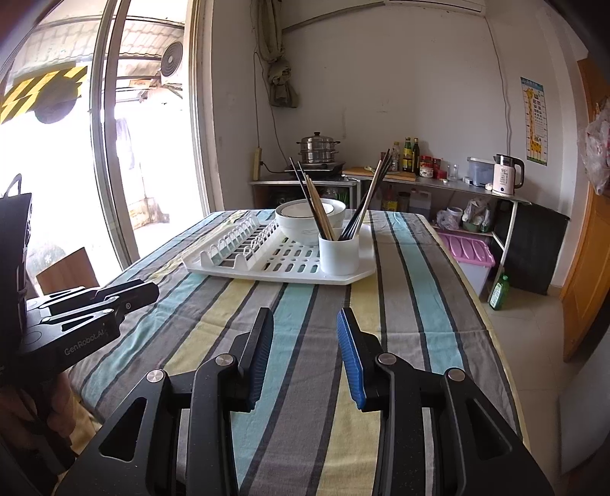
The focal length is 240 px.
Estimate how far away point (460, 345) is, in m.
0.232
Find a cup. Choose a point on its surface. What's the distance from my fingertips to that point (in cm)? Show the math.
Where the fingertips would meet: at (305, 321), depth: about 12.9 cm
Cup: at (339, 257), depth: about 36.8 cm
Forward = object depth - fingertip depth = 36.8 - 12.9 = 23.9 cm
Right of the fingertips: about 5.7 cm
Down from the fingertips: about -3.5 cm
Total distance = sqrt(forward^2 + right^2 + down^2) = sqrt(23.9^2 + 5.7^2 + (-3.5)^2) = 24.8 cm
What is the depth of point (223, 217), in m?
0.767
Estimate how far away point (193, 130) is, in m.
1.178
